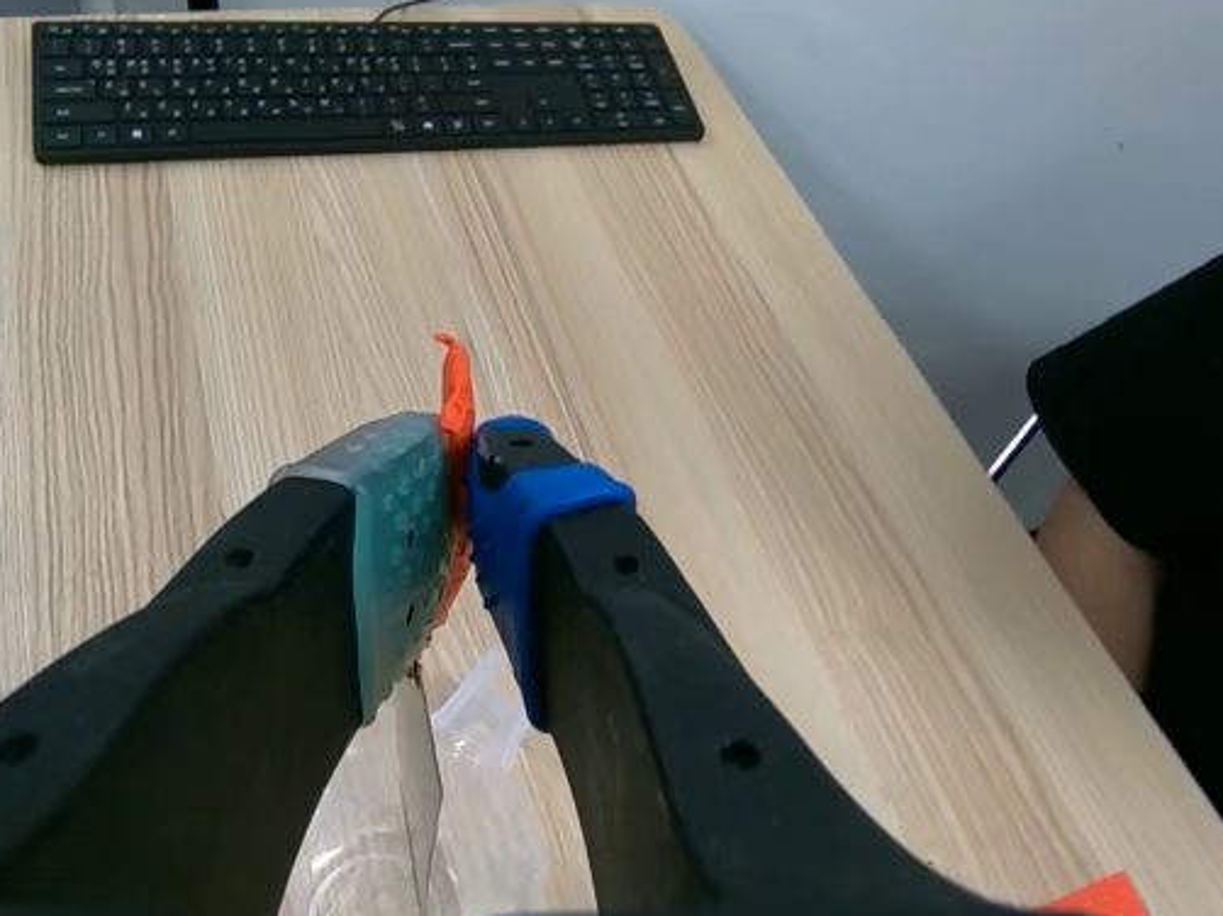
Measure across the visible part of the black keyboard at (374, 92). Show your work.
Physical size ≈ 40.9 cm
Endpoints: (35, 92), (685, 92)
Size in the image = 685 - 35 = 650 px
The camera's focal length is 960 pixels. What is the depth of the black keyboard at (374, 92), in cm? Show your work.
Distance = focal length · physical size / size in the image = 960 · 40.9 / 650 = 60.4 cm
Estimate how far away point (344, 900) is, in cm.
34.7
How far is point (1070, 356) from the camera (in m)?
0.570
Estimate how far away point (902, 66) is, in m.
0.707
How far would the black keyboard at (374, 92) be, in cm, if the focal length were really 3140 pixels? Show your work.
Distance = focal length · physical size / size in the image = 3140 · 40.9 / 650 = 197.6 cm
